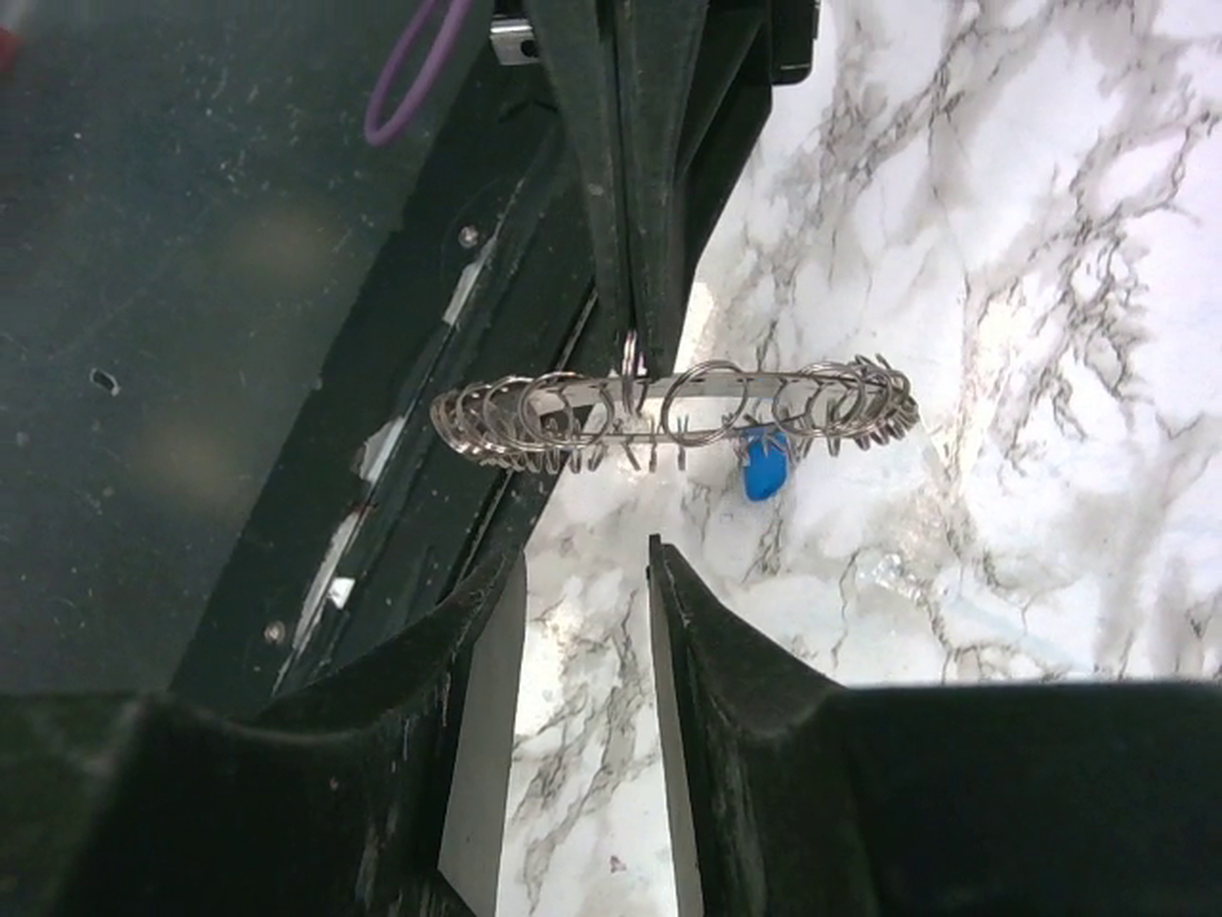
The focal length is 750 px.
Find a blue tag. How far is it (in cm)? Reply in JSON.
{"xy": [764, 465], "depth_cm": 36.4}
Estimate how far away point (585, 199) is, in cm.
14.3
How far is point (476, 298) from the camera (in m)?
0.411
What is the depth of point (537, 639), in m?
0.373
